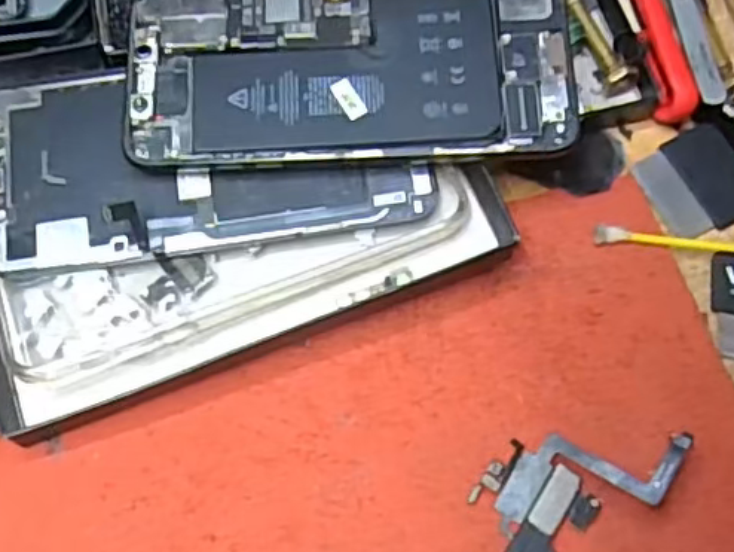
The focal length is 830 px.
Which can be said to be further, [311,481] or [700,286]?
[700,286]

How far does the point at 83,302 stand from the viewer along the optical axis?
27.8cm

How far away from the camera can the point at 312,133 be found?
28.2 centimetres

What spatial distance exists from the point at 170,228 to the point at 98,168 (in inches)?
1.35

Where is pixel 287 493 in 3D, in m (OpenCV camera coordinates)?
(-0.025, 0.069, 0.265)

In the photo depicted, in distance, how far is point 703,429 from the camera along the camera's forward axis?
27.8 centimetres

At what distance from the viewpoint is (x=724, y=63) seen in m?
0.324

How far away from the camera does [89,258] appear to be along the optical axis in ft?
0.914

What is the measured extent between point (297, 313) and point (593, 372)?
0.103 metres

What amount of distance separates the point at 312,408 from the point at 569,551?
93 mm

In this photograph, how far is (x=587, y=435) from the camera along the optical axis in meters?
0.277

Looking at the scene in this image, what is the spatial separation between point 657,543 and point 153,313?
17.8 centimetres

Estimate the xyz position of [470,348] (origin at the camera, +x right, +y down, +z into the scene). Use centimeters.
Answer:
(3.6, 2.5, 28.6)

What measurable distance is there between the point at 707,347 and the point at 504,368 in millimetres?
73

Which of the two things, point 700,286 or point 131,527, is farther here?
point 700,286

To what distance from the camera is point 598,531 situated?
264 millimetres

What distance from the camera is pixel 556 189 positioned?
313 millimetres

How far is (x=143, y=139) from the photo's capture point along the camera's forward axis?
0.284 metres

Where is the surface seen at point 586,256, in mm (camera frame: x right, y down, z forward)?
(79, -7, 301)

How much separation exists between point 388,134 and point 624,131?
108 millimetres

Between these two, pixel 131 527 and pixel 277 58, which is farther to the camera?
pixel 277 58
